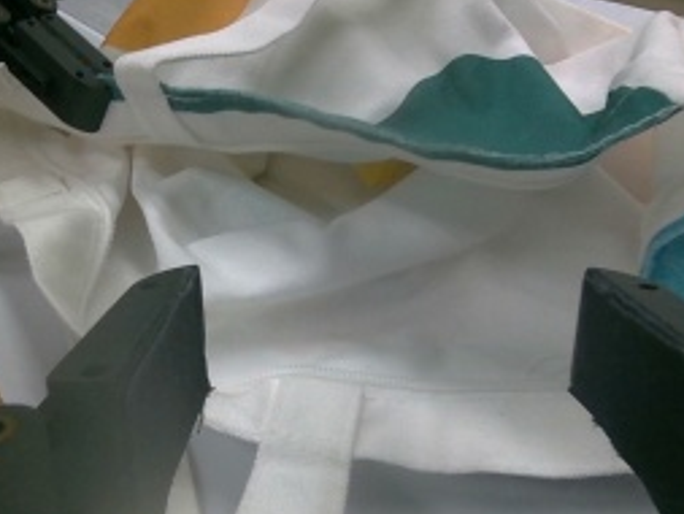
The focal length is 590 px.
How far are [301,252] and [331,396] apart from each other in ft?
0.189

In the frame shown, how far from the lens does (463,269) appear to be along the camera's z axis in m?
0.203

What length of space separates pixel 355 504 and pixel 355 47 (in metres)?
0.161

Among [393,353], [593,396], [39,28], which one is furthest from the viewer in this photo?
[39,28]

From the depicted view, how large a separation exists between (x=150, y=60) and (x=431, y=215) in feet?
0.347

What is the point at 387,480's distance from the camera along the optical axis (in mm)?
169

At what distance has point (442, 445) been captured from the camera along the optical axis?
0.494 feet

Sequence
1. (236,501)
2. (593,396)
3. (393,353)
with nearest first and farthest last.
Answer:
1. (593,396)
2. (236,501)
3. (393,353)

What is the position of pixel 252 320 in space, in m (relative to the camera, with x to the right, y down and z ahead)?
(-0.029, 0.021, 0.193)

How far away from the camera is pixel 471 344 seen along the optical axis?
0.610 feet

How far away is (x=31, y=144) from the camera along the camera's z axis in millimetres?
232

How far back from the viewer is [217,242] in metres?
0.206

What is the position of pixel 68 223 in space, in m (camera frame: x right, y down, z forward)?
(-0.091, -0.011, 0.195)

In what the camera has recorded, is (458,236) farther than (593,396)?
Yes

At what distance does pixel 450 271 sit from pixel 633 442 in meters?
0.124

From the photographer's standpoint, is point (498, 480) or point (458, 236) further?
point (458, 236)

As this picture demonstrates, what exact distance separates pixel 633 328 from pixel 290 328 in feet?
0.421

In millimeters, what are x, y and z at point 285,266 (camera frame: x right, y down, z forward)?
(-19, 3, 195)

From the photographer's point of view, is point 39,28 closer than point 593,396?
No

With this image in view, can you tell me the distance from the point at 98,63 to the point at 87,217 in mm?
61

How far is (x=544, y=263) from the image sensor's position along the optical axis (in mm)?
199

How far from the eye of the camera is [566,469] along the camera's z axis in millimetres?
139

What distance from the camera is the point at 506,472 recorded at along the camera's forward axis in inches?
5.69
